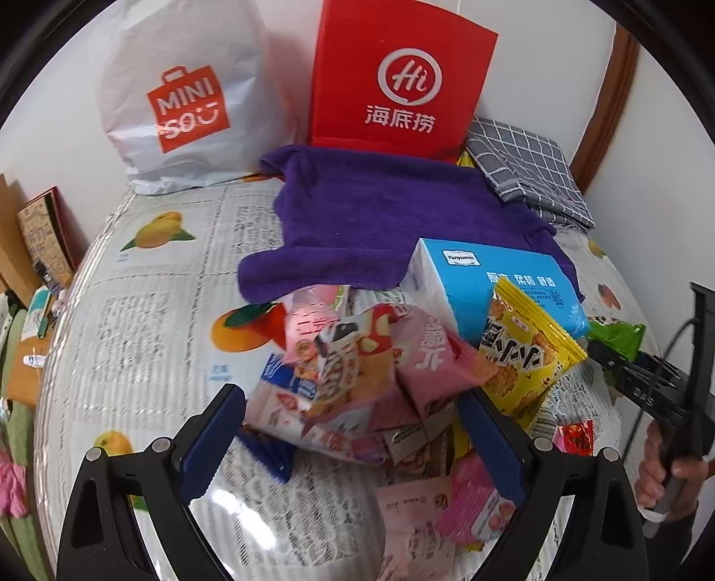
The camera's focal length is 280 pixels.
how far away is the spot at pixel (422, 351) from the camera in this shot
A rough figure will do.
109 millimetres.
Need the farther of the spot at pixel (355, 259) and the spot at pixel (232, 450) from the camera.
The spot at pixel (355, 259).
How much farther away does the spot at pixel (342, 237) sit than the spot at pixel (301, 506)? A rough figure will do.
124 millimetres.
Which object lies further away from the lens, the spot at pixel (397, 129) or the spot at pixel (480, 329)?
The spot at pixel (397, 129).
Let me check the distance from the spot at pixel (422, 351) to the spot at pixel (397, 129). A rough figure will do.
329 millimetres.
